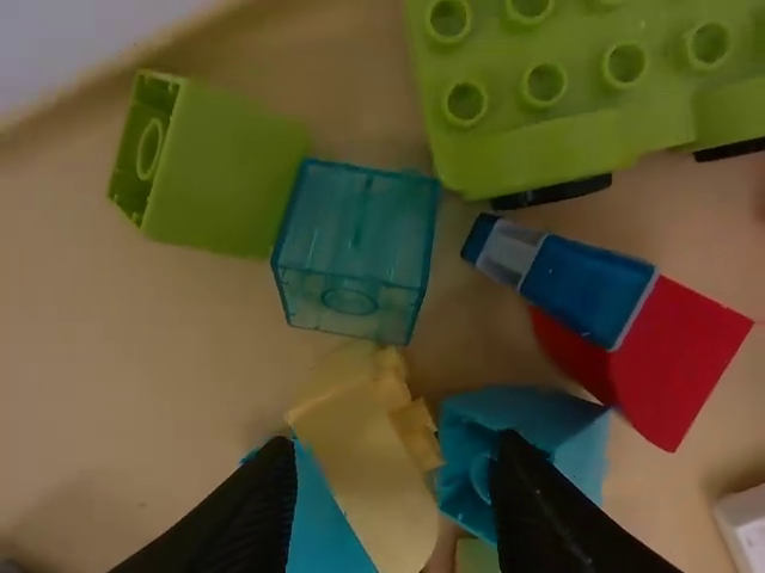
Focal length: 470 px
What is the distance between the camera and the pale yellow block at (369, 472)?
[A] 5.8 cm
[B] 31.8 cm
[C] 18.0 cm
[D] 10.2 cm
D
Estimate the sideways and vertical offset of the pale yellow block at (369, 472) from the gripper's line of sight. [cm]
Left: 0.5 cm and down: 0.8 cm
